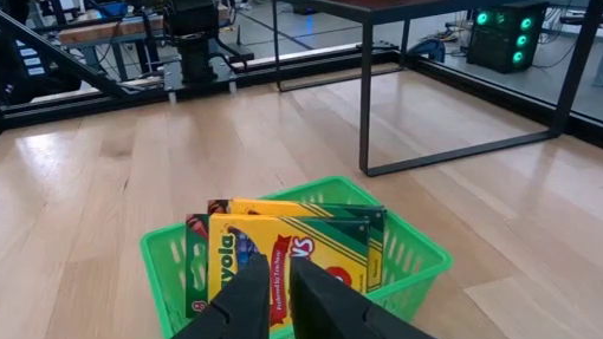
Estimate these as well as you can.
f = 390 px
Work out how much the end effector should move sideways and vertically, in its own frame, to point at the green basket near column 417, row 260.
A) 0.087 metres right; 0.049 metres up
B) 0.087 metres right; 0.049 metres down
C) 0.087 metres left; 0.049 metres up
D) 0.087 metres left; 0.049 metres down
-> B) 0.087 metres right; 0.049 metres down
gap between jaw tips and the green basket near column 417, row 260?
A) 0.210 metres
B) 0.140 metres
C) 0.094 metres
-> B) 0.140 metres
